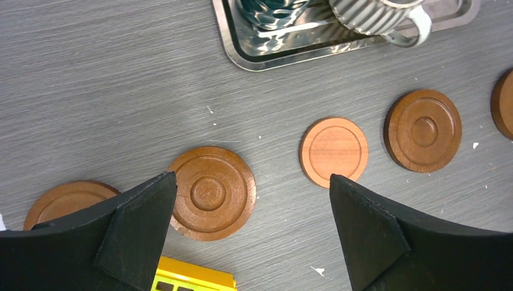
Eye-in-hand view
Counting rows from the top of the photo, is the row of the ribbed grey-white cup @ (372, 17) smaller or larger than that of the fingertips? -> Smaller.
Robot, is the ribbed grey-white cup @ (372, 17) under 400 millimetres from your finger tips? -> Yes.
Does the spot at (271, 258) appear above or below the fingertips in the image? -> Below.
